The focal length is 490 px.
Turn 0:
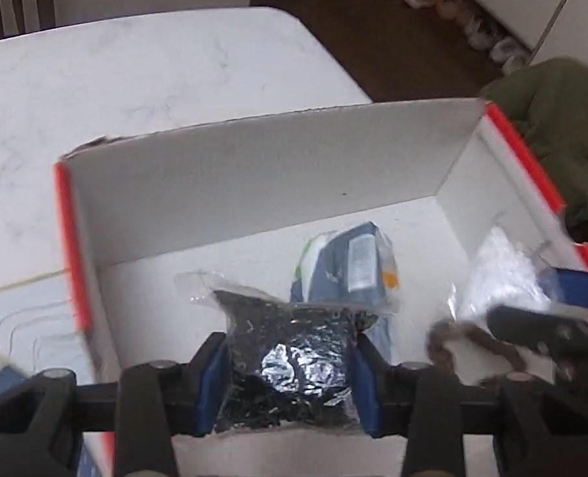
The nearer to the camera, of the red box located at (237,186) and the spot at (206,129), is the spot at (206,129).
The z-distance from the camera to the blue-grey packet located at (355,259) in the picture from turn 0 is 0.27m.
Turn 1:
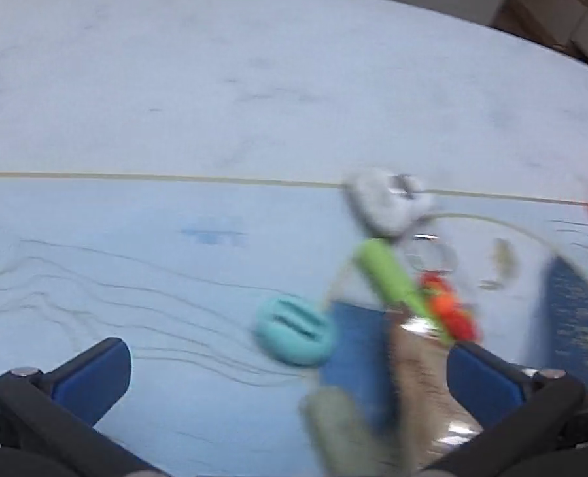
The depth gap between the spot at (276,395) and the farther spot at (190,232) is 0.04m.
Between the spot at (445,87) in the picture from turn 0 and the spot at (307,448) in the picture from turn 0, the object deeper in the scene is the spot at (445,87) in the picture from turn 0.
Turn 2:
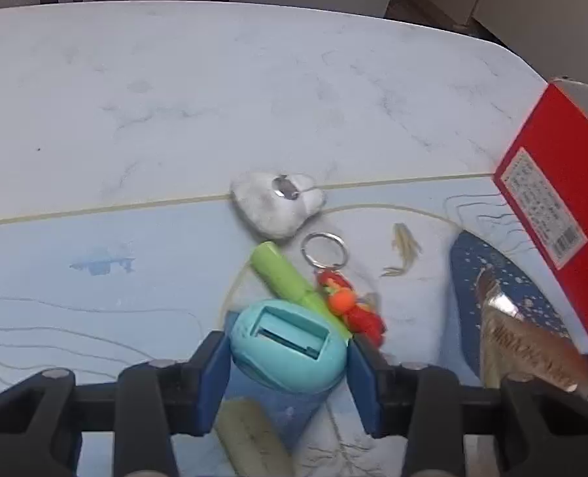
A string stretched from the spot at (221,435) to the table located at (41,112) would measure 0.27m.
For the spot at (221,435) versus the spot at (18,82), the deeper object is the spot at (18,82).
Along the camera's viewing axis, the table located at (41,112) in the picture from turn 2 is 0.33m out.
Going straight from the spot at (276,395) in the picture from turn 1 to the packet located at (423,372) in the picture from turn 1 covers 0.07m.
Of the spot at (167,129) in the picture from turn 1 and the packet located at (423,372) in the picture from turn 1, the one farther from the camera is the spot at (167,129) in the picture from turn 1.
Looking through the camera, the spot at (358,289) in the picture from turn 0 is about 0.26m away.
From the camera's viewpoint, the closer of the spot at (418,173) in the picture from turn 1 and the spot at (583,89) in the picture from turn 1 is the spot at (418,173) in the picture from turn 1.
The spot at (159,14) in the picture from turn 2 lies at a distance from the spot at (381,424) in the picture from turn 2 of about 0.48m.
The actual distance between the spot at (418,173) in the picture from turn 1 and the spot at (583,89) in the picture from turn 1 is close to 0.37m.
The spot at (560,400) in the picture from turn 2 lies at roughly 0.08m from the camera.
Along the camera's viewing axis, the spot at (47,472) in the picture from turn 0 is 0.06m out.
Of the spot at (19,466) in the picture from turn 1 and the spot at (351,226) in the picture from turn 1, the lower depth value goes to the spot at (19,466) in the picture from turn 1.
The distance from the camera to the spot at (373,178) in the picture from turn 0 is 0.34m.
